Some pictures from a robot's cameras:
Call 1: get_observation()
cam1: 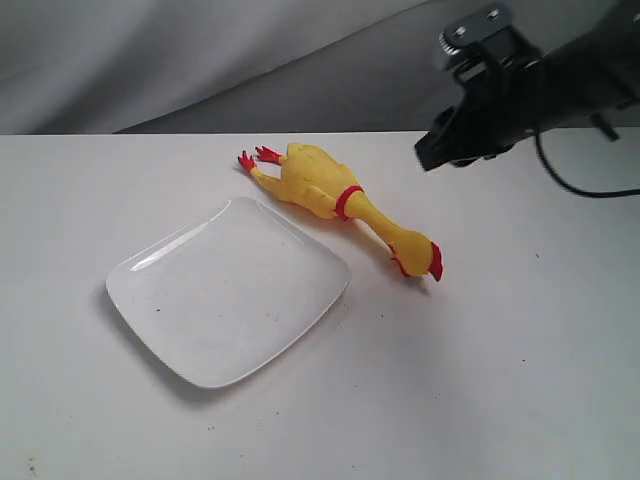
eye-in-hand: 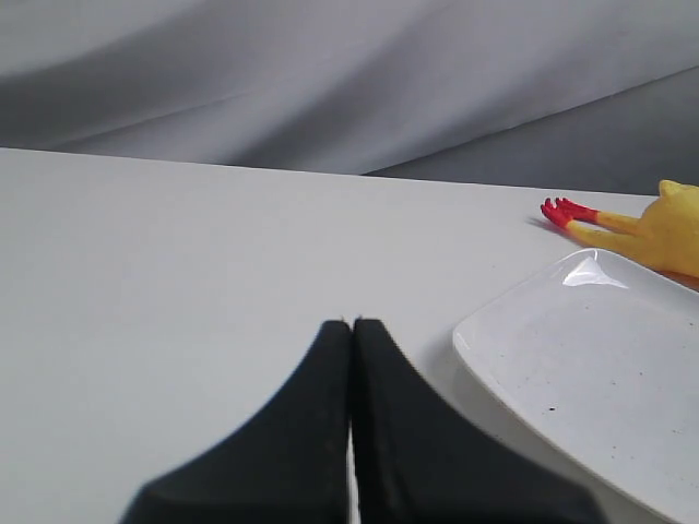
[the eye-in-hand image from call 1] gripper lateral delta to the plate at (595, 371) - Right: 17.5 cm.
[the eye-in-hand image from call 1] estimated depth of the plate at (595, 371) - 38.7 cm.
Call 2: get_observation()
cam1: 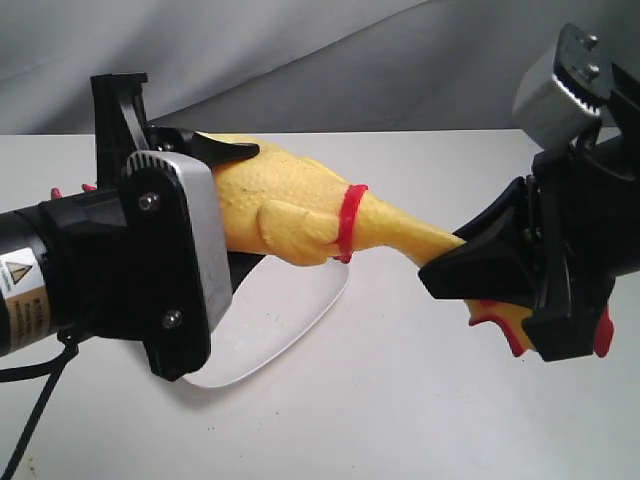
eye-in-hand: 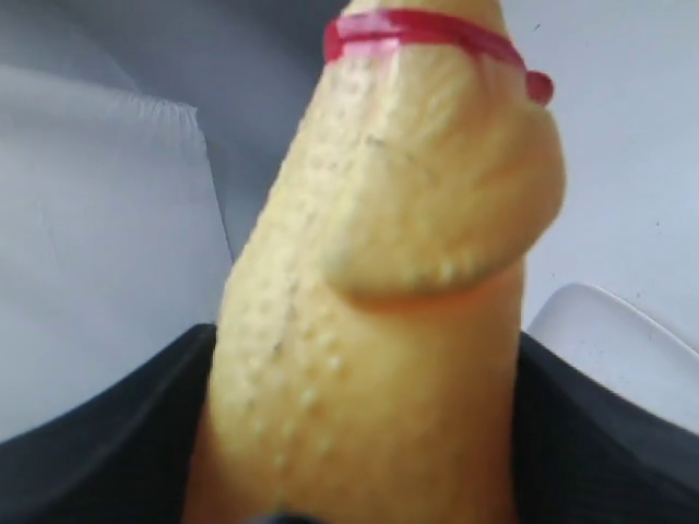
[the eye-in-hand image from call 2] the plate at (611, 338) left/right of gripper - Right.
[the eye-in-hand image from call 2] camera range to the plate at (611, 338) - 35.2 cm.
